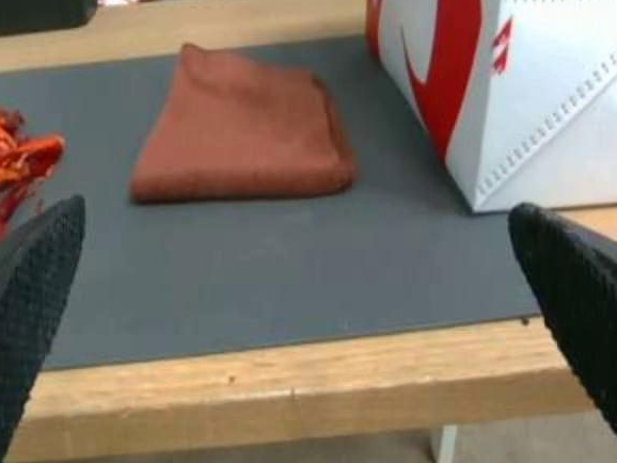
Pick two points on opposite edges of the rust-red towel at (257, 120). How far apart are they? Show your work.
Actual size ≈ 13.9 cm
Edges: (154, 124), (337, 117)
Apparent size = √((337 - 154)² + (124 - 117)²) = 183 px
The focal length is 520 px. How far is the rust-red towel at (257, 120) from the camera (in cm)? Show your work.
Depth = focal length · actual size / apparent size = 520 · 13.9 / 183 = 39.5 cm
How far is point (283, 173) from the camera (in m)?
0.341
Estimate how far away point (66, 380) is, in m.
0.242
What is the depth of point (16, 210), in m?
0.350
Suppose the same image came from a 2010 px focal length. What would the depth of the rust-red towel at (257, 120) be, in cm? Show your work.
Depth = focal length · actual size / apparent size = 2010 · 13.9 / 183 = 152.7 cm
